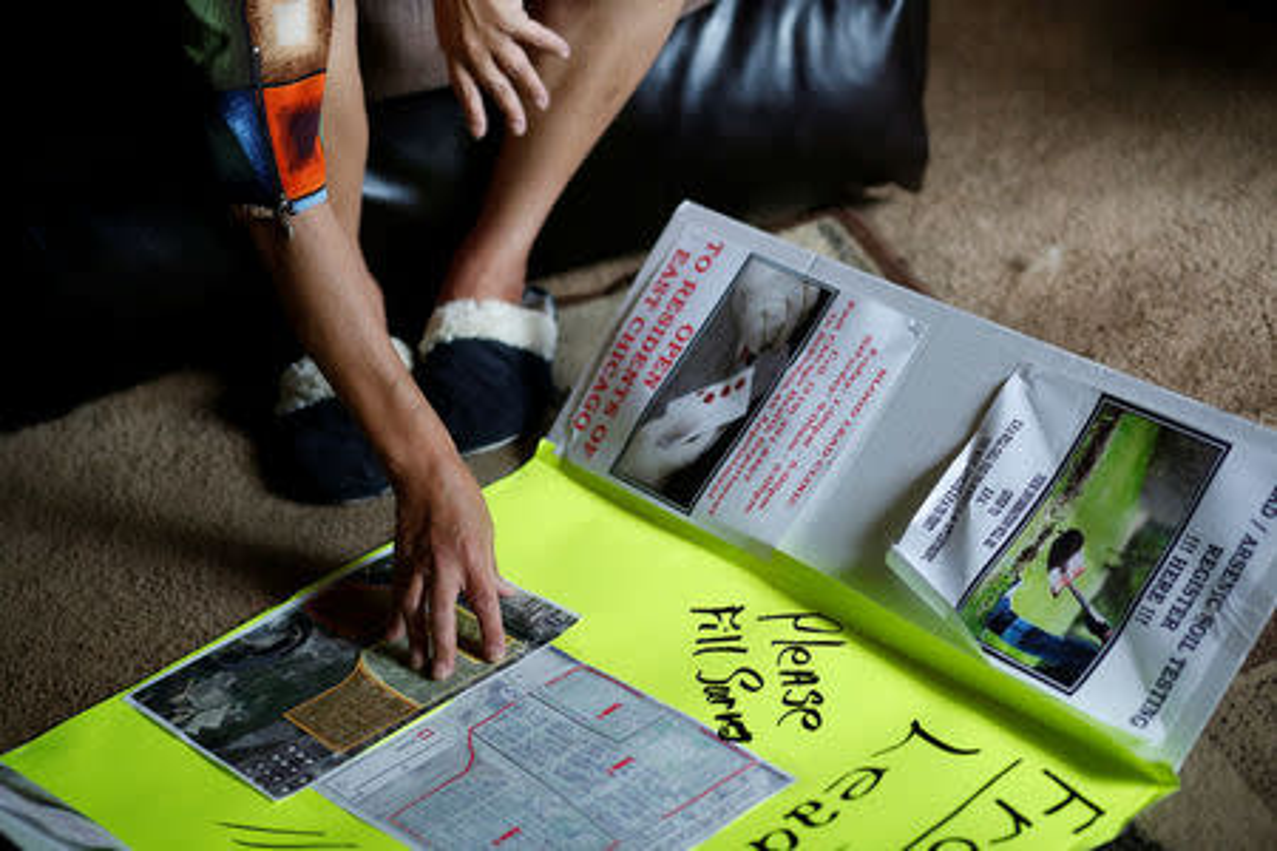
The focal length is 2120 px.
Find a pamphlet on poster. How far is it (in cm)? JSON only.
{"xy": [327, 679], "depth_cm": 137.2}
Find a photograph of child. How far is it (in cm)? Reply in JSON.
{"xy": [1091, 546], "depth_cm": 133.0}
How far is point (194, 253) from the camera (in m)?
1.678
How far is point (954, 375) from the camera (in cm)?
142.3
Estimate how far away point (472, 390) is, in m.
1.604
